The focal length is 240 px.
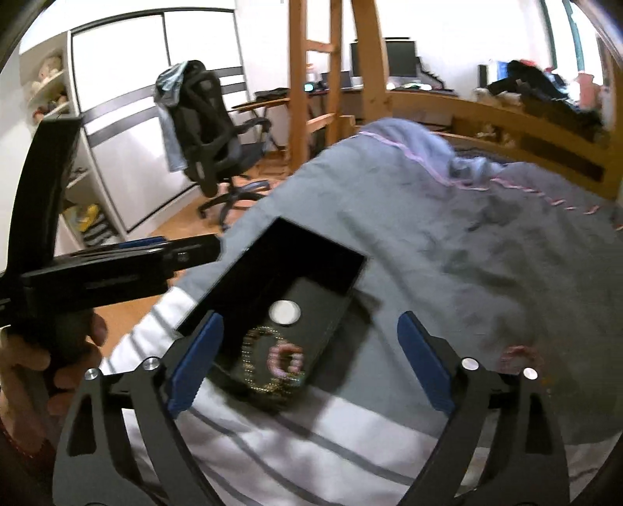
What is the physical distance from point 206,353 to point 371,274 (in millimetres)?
238

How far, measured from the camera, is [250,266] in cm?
25.8

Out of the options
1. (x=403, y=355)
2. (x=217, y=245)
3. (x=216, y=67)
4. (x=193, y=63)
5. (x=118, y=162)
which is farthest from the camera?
(x=216, y=67)

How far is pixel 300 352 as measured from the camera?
0.24 metres

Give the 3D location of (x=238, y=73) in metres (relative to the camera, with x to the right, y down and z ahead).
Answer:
(-0.783, -1.903, 1.972)

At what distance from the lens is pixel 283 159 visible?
7.641 ft

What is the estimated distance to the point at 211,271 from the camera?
0.963 feet

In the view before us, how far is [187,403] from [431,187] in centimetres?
50.5

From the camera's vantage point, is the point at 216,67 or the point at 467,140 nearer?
the point at 467,140

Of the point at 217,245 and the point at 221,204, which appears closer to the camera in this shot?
the point at 217,245

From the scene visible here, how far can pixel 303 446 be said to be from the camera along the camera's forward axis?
6.36 inches

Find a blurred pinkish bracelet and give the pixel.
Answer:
(520,356)

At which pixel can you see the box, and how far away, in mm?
(249, 273), 261 mm

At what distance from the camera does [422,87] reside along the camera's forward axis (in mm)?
1223

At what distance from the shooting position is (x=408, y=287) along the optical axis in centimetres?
26.5

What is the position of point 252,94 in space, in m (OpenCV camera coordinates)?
(-0.656, -1.732, 2.187)

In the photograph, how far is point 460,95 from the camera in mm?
1317

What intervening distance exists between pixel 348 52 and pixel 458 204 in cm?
196.4

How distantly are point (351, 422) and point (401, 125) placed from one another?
632 millimetres
